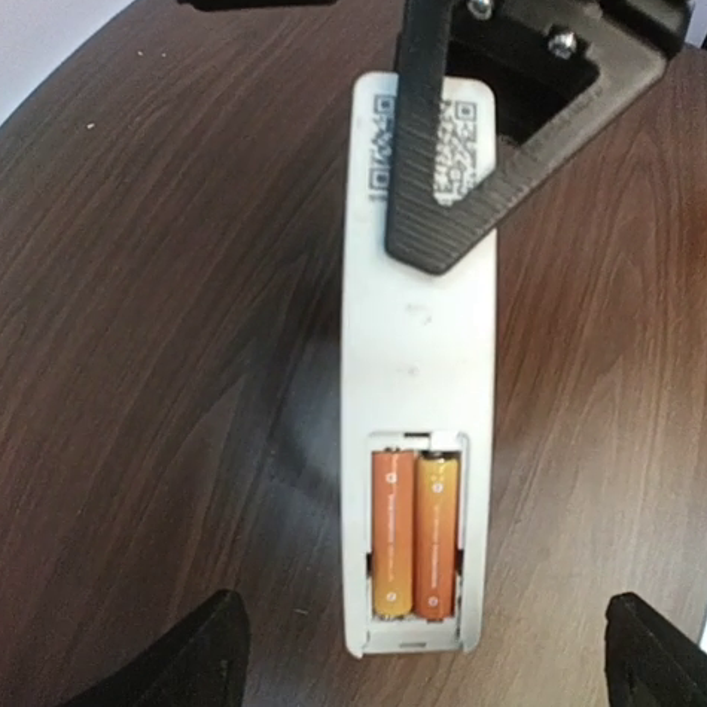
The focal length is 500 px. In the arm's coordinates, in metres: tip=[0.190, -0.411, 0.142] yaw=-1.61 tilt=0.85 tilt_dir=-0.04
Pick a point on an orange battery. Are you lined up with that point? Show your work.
Orange battery: at (435, 524)
Spot straight below the gripper: (425, 617)
Gap right in the image ~ 0.002 m
Gap up in the image ~ 0.022 m
Image right, in the arm's axes = (cos(yaw), sin(yaw)) = (cos(-1.61), sin(-1.61)) = (-0.039, -0.999)
Image up, in the arm's axes = (-sin(yaw), cos(yaw)) = (0.999, -0.039)
Move = gap right * image right + gap up * image up = 0.002 * (-0.039, -0.999) + 0.022 * (0.999, -0.039) = (0.022, -0.003) m
Goal = tip + move = (0.190, -0.411) + (0.022, -0.003) = (0.212, -0.414) m
Distance to move = sqrt(0.022**2 + (-0.003)**2) = 0.022 m
Lined up (within 0.02 m)? 0.022 >= 0.02, so no
